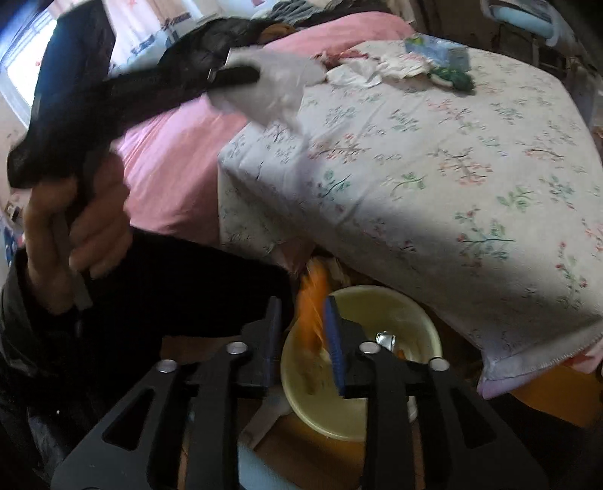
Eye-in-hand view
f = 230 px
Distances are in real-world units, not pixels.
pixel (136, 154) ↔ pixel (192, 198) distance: 388 millimetres.
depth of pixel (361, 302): 338 millimetres.
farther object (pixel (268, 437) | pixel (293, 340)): Pixel (268, 437).
